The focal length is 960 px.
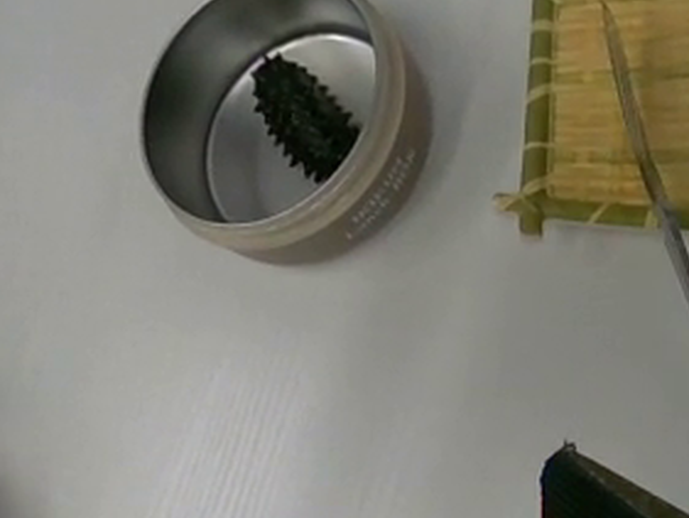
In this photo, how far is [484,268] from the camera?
38.4 cm

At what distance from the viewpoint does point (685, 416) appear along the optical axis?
1.114 ft

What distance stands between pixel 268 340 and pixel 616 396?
147mm

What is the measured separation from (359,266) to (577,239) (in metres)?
0.089

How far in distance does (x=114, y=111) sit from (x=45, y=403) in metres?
0.151

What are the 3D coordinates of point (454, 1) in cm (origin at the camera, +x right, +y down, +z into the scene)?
(4.6, -10.8, 42.1)

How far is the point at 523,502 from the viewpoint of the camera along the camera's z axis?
13.92 inches

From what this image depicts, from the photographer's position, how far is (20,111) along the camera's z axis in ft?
1.690

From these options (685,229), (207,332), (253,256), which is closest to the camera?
(685,229)

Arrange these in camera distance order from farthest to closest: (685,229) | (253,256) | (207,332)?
(207,332) > (253,256) > (685,229)

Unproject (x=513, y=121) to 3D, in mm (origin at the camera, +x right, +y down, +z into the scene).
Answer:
(67, -54, 395)

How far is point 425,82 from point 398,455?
15.7 centimetres

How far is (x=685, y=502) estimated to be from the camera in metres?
0.332

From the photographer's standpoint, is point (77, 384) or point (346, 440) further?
point (77, 384)

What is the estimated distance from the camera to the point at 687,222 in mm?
349

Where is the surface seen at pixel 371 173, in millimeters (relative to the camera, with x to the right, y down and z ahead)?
(10, -32, 372)

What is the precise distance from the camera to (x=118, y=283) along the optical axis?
1.502 ft

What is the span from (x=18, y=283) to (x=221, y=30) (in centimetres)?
17.1

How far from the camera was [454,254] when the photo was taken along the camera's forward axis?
0.391 metres

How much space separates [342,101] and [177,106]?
0.072m

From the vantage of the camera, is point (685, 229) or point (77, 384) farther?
point (77, 384)

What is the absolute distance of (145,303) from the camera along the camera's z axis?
1.469 ft
